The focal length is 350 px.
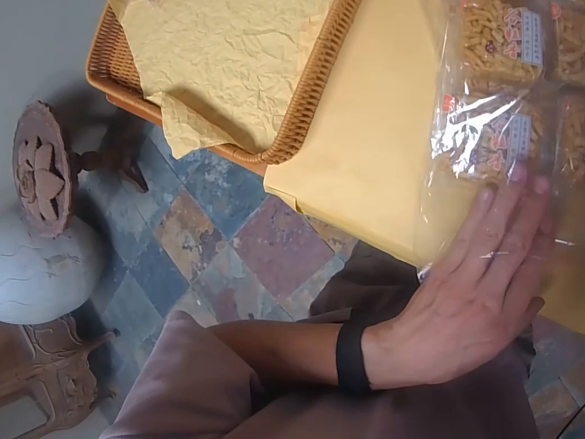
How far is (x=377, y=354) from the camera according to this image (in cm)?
24.5

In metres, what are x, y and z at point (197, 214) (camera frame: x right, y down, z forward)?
(-0.376, -0.016, 1.341)

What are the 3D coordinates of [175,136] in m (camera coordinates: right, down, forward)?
(-0.118, -0.082, 0.326)

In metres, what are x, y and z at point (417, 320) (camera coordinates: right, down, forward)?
(0.090, 0.074, 0.232)

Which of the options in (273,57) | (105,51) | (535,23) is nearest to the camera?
(535,23)

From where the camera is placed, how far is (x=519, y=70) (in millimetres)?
192

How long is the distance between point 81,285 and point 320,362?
59.18 inches

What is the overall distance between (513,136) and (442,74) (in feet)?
0.23

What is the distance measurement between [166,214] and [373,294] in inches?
46.32

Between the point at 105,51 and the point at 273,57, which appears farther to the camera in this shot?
the point at 105,51

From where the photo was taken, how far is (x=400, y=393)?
261 mm

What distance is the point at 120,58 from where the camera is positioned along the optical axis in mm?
414

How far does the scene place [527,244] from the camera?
185 millimetres

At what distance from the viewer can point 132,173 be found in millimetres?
1428

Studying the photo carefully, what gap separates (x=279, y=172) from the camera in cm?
34.5

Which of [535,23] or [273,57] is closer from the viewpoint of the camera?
[535,23]

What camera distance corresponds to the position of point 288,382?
0.946 feet

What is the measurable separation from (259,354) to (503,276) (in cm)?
22.1

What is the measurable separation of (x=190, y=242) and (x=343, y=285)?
102.0cm

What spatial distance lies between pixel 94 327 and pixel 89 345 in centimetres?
16.7

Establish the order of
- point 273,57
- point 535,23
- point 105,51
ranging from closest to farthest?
point 535,23
point 273,57
point 105,51

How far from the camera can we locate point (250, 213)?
1244 mm
